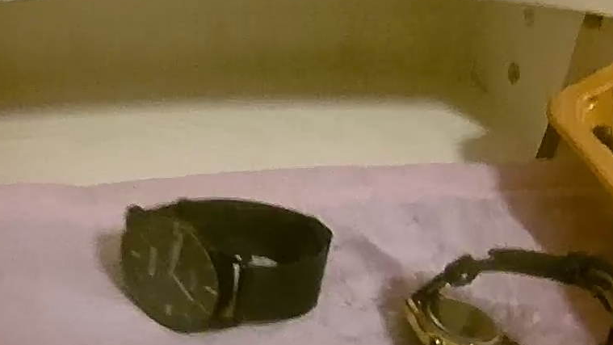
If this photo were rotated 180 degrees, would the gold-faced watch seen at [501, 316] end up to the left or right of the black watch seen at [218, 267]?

left

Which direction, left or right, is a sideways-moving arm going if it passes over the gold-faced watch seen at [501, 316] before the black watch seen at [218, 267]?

left

